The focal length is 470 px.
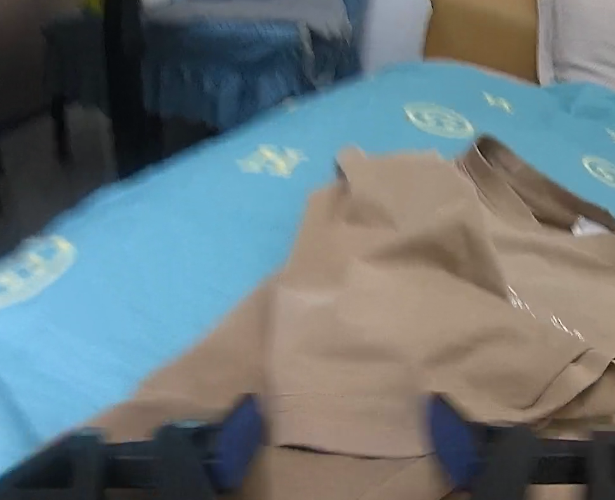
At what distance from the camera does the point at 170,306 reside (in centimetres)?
22.2

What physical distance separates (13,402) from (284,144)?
0.30 m

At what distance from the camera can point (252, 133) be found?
42.6cm

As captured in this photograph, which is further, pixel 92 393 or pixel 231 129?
pixel 231 129

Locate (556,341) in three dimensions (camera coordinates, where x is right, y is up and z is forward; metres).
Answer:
(0.084, -0.030, 0.142)

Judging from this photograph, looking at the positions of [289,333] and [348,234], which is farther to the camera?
[348,234]

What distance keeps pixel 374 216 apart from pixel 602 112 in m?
0.58

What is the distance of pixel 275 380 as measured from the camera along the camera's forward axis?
0.496ft

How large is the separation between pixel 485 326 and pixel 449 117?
392 mm

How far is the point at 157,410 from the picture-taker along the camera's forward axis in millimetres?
136

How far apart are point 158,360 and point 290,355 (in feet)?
0.23

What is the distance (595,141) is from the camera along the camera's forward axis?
505 mm

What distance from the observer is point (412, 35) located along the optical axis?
3.370 feet

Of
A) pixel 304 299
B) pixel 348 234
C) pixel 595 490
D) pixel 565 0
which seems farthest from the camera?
pixel 565 0

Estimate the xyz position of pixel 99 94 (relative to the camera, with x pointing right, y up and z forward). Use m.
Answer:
(-0.496, 0.376, 1.008)

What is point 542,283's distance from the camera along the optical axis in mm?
235

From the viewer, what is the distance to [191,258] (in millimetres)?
255

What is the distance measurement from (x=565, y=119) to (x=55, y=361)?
25.16 inches

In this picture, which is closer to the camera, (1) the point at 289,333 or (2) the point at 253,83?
(1) the point at 289,333

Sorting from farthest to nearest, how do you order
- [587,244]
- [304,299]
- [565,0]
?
[565,0], [587,244], [304,299]

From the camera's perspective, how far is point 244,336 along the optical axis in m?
0.17

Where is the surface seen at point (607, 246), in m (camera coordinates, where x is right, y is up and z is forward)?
(0.201, 0.006, 0.272)

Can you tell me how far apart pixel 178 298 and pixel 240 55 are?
70.2 centimetres
